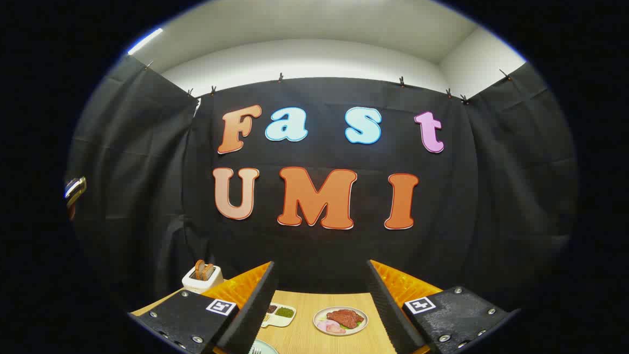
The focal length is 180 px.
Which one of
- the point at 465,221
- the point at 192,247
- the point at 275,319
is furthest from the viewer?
the point at 192,247

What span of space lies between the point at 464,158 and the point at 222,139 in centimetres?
138.9

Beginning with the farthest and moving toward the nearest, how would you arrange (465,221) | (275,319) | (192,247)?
(192,247) → (465,221) → (275,319)

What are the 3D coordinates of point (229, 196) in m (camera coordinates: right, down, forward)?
(-0.453, 0.109, 0.866)

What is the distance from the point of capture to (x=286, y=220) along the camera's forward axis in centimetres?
80.9

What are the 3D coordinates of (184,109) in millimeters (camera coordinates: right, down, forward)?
(-873, -540, 862)

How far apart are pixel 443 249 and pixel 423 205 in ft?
1.082

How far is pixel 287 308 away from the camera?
53.9 centimetres

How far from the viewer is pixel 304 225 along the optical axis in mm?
797

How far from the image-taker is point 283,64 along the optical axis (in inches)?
39.04

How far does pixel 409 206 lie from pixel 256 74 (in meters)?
1.332

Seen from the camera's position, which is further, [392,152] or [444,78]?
[444,78]

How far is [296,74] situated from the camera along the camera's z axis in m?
0.964

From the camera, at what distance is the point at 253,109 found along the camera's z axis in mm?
914

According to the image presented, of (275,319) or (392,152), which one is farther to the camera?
(392,152)

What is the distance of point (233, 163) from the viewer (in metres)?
0.883

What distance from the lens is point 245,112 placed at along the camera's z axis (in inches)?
36.06

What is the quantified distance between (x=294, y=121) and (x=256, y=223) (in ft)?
2.048

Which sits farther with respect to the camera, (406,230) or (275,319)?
(406,230)

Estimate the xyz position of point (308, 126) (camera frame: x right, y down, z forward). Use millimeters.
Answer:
(-30, -293, 860)

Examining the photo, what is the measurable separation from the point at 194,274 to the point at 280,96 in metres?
1.097

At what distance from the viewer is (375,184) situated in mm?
785

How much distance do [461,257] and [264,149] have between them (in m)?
1.322
